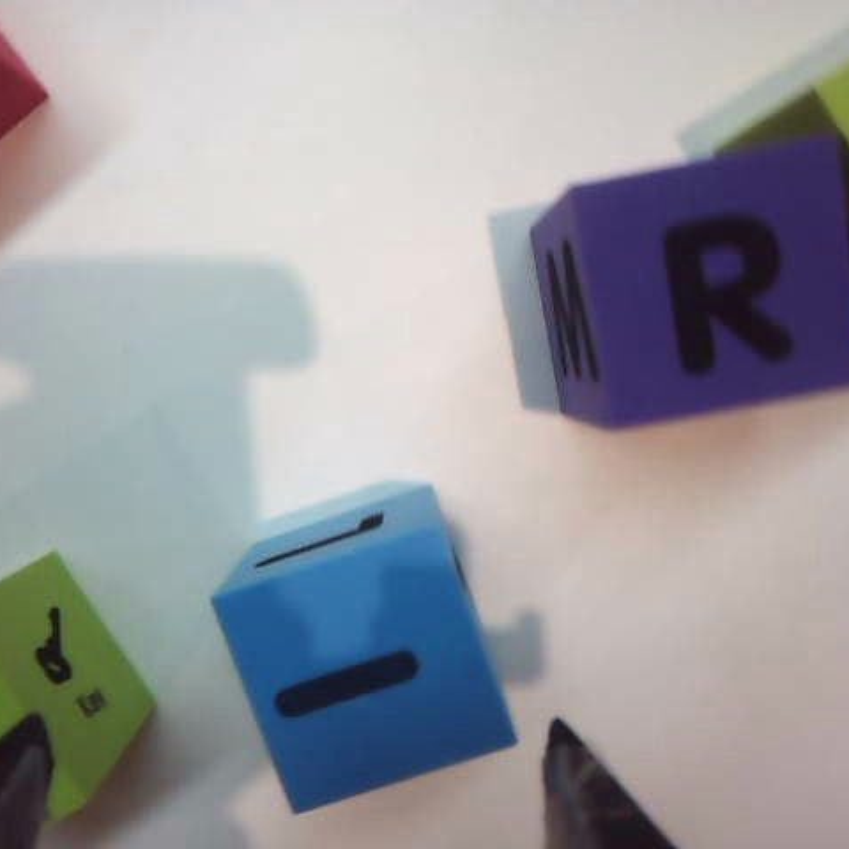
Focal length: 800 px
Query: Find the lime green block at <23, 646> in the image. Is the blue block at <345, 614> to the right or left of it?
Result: Right.
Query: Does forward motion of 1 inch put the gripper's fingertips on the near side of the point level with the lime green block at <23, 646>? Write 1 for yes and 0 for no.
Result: 1
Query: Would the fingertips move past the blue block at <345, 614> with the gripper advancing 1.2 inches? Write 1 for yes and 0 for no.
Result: 0
